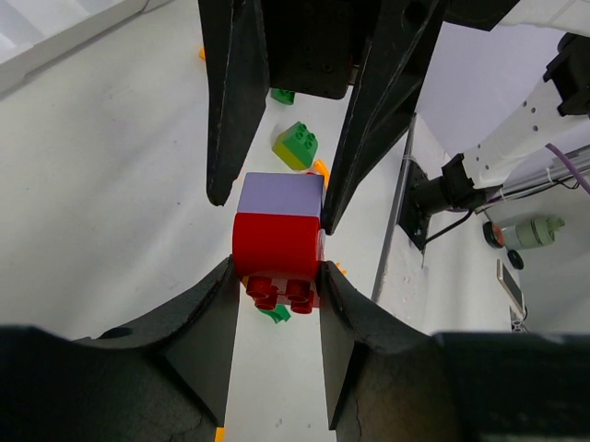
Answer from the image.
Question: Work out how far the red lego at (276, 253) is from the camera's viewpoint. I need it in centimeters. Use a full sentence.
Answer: The red lego at (276, 253) is at a depth of 13.2 centimetres.

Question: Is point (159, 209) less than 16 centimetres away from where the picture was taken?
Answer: No

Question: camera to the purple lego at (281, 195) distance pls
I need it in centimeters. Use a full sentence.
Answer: Measured from the camera, the purple lego at (281, 195) is 13.7 centimetres away.

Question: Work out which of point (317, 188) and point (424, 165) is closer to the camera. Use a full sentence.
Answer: Comparing how far point (317, 188) and point (424, 165) are from the camera, the nearer is point (317, 188).

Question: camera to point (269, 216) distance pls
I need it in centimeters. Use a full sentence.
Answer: Measured from the camera, point (269, 216) is 13.3 centimetres away.

